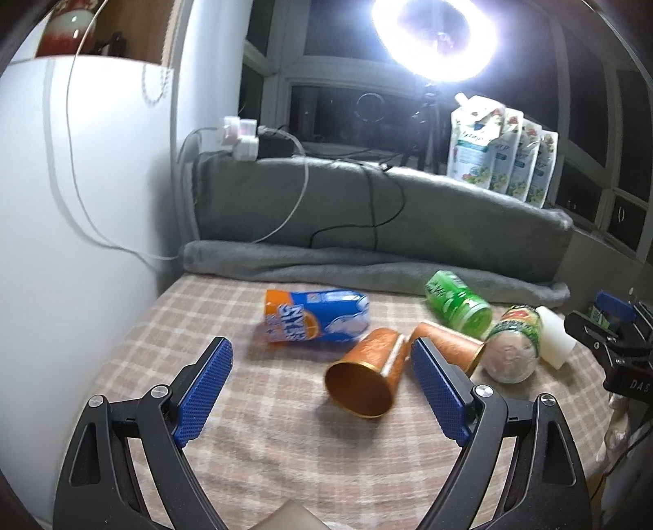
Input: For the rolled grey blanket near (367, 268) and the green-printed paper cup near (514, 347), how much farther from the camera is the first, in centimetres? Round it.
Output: By about 19 cm.
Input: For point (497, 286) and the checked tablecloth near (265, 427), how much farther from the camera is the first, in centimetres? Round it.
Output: By about 19 cm.
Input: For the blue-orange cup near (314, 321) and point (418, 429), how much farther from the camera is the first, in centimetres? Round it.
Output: By about 7 cm.
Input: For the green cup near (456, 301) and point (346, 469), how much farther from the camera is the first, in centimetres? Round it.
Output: By about 16 cm.
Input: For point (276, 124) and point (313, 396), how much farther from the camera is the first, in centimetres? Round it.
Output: By about 74 cm.
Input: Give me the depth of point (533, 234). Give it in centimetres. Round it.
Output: The depth is 38 cm.
